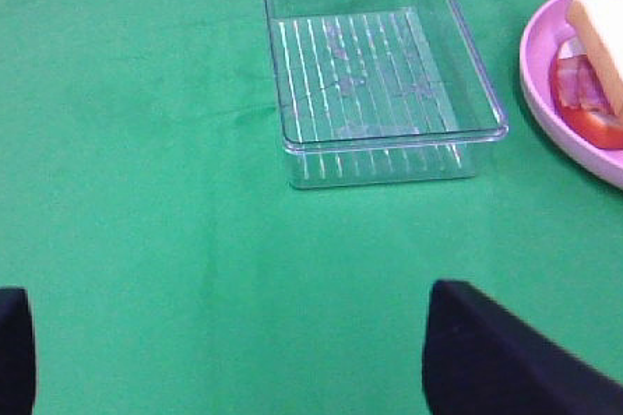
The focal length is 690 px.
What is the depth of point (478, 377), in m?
0.099
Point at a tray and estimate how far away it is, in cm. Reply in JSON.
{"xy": [481, 98], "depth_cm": 43.6}
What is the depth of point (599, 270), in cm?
39.7
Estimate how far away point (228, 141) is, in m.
0.473
